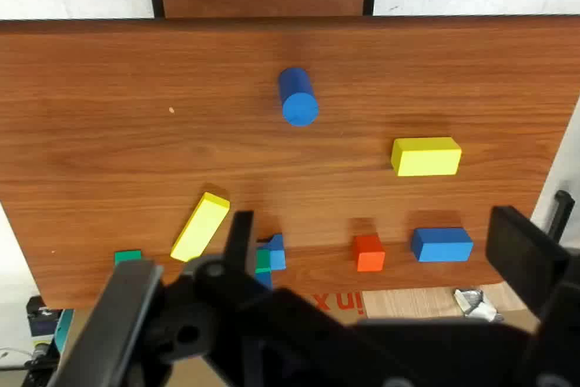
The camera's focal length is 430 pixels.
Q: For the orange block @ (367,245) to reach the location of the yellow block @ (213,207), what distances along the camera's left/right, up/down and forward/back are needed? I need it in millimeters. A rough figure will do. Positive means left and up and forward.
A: (+171, +49, -51)
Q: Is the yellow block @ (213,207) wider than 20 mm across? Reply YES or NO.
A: YES
